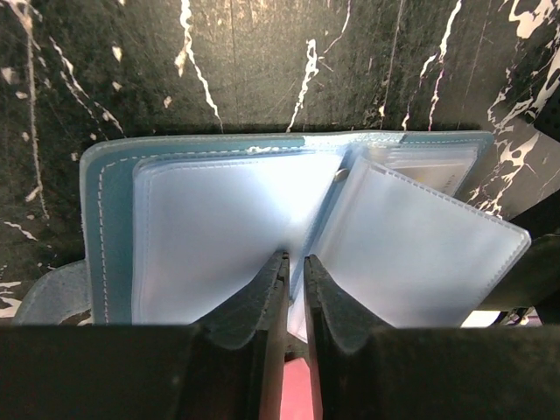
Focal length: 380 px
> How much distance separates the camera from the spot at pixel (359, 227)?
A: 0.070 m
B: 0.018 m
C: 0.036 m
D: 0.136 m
D
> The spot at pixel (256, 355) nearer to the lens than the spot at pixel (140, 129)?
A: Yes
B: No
A
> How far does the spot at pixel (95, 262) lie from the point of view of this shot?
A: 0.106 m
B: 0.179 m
A
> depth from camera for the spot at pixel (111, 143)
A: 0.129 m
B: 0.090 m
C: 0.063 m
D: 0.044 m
B
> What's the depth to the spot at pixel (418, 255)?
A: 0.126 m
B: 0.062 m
A
